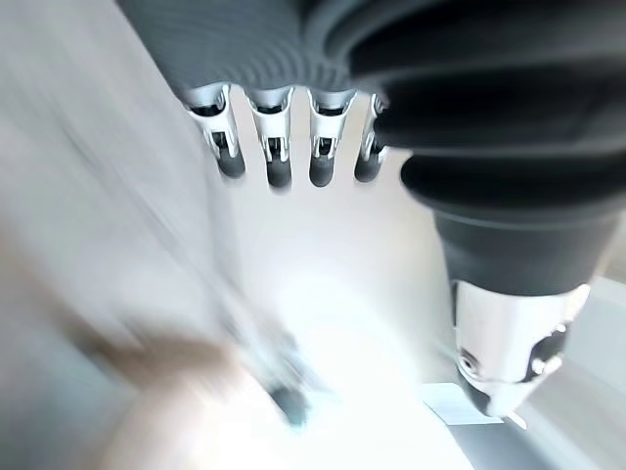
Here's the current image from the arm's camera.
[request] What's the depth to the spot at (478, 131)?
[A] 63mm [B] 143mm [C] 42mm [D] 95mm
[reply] A
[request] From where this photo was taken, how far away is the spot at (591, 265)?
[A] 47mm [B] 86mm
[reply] B
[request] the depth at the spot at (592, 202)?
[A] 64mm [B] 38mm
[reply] A
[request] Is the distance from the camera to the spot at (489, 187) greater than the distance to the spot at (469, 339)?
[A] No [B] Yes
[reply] A
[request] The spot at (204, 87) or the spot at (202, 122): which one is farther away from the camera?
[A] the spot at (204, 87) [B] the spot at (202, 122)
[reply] B
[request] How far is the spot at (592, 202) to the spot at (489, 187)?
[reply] 20mm
